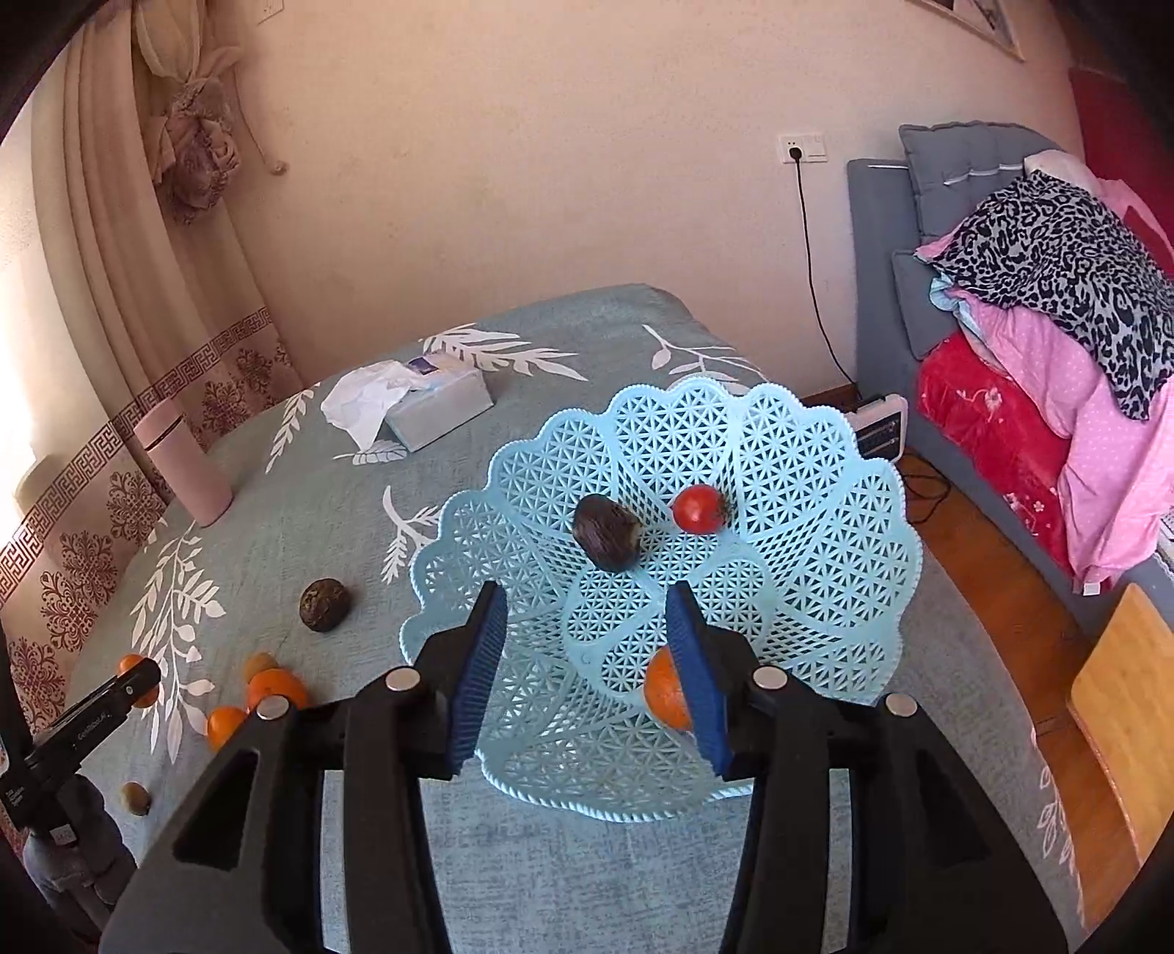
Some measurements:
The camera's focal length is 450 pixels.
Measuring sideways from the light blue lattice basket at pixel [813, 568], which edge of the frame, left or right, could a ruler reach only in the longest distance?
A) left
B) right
A
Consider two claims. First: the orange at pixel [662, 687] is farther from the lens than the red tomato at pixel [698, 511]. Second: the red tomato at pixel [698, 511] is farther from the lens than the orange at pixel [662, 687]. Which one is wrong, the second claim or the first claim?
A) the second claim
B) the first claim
B
